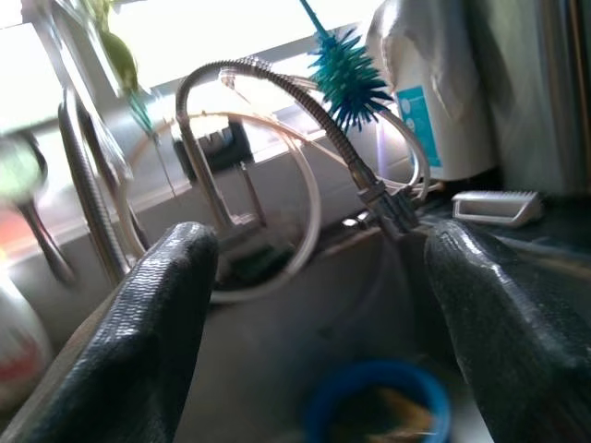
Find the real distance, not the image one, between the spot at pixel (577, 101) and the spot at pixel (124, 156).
Around 17.1 inches, point to point.
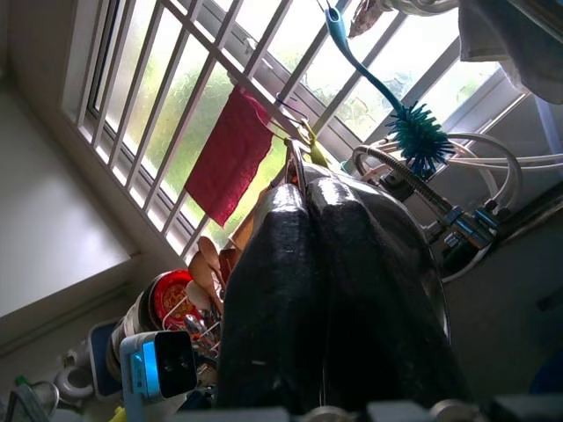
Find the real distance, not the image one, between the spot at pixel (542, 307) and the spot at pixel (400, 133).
Around 12.2 inches, point to point.
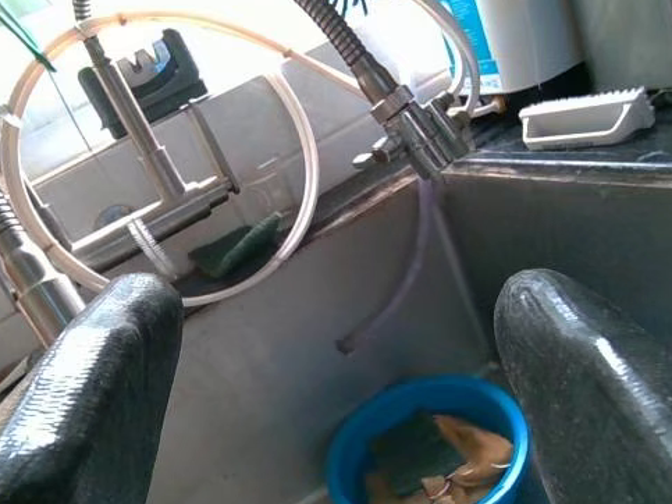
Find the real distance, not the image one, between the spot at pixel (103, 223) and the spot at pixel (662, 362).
Around 17.3 inches, point to point.
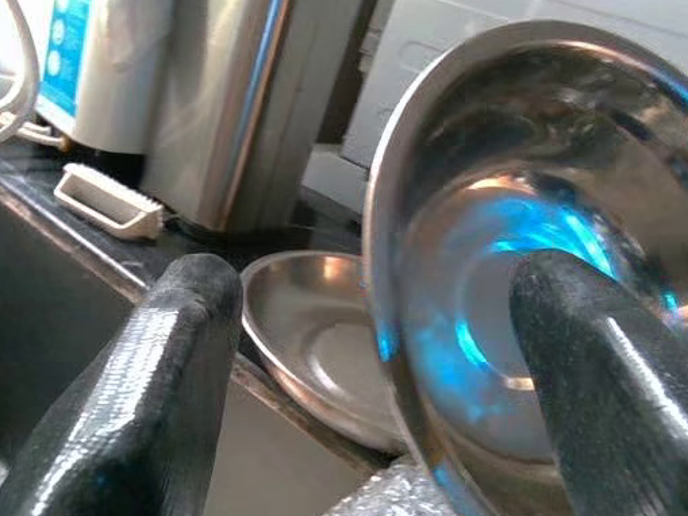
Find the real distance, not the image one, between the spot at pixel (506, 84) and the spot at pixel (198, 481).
Around 5.0 inches, point to point.
